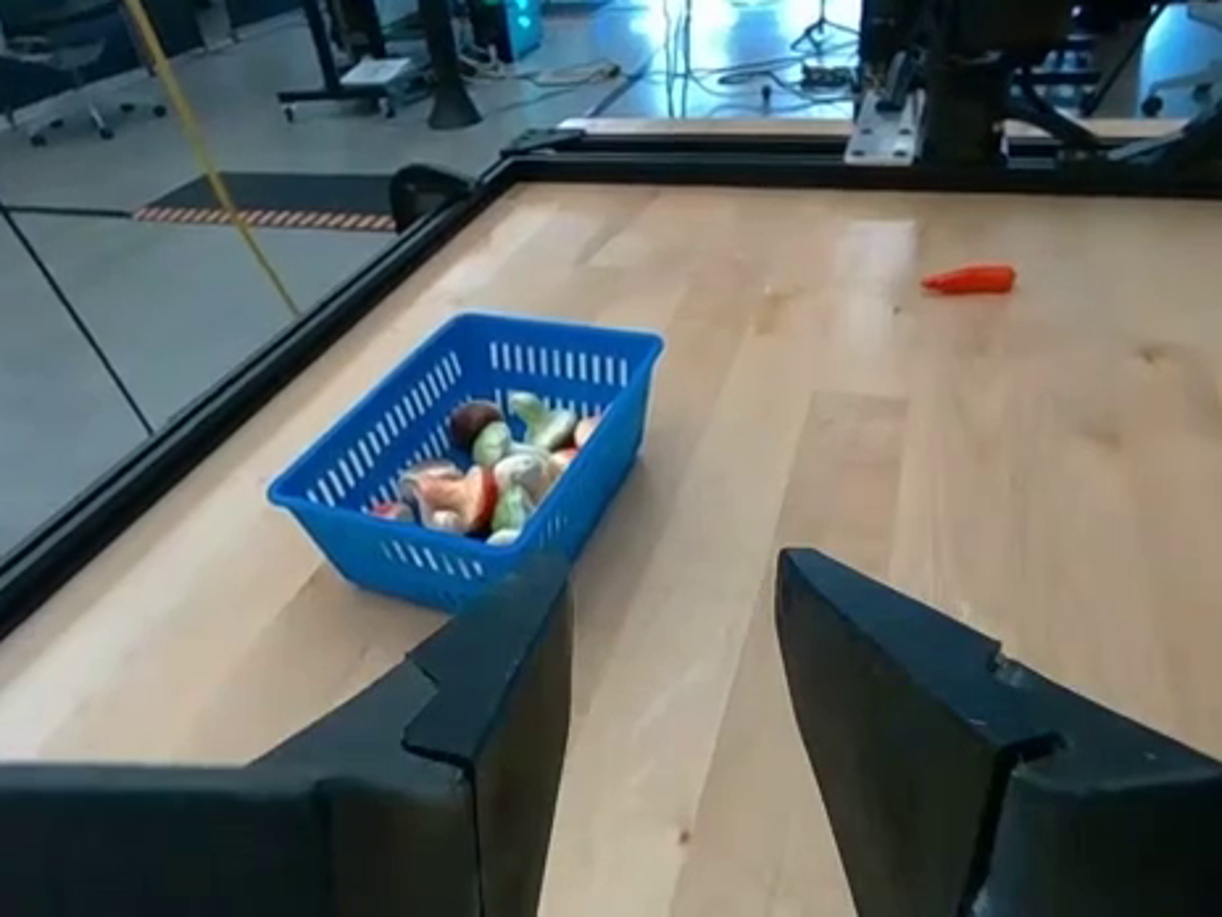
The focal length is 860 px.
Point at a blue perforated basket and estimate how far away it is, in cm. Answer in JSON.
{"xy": [493, 354], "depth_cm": 43.1}
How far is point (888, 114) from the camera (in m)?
0.70
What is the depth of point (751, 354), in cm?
48.0
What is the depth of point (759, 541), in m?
0.36
